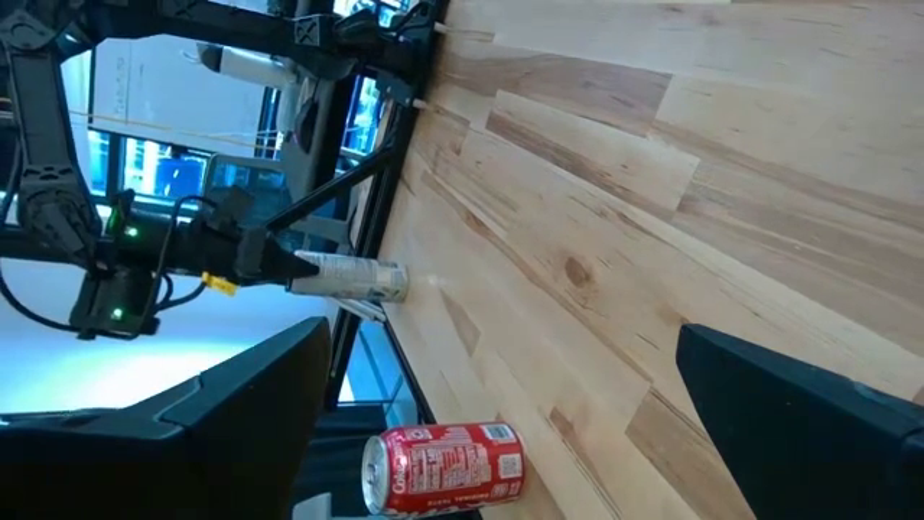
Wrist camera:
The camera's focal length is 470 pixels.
The distance between the lens and the red can is 35 centimeters.
For the fingers to line up with the red can, the hand should shift 3 centimeters to the left.
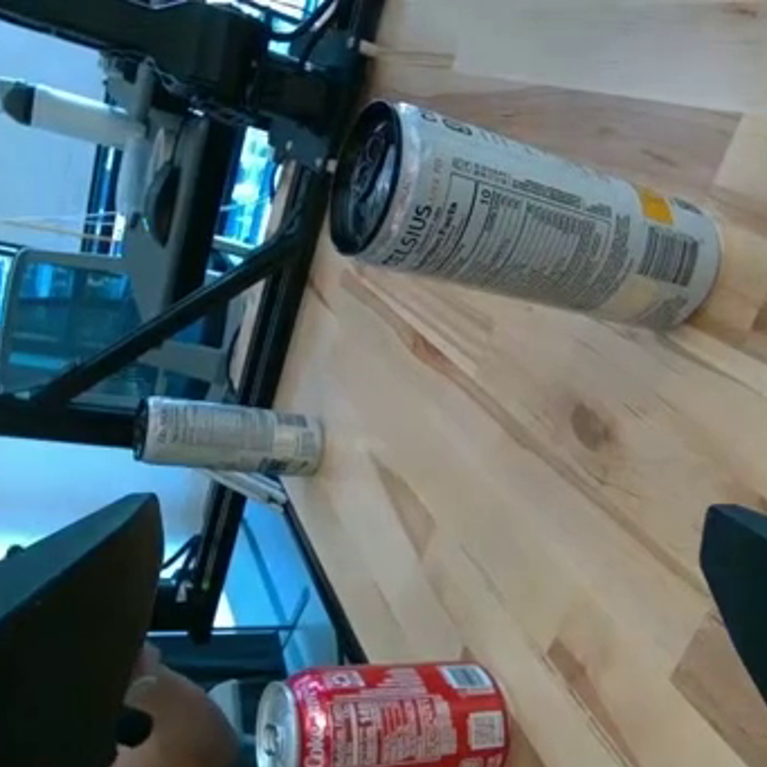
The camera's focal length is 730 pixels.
The distance between the lens and the grey can located at [464, 210] is 25 centimeters.
For the fingers to line up with the red can located at [379, 734], the hand should shift 1 centimeter to the left.
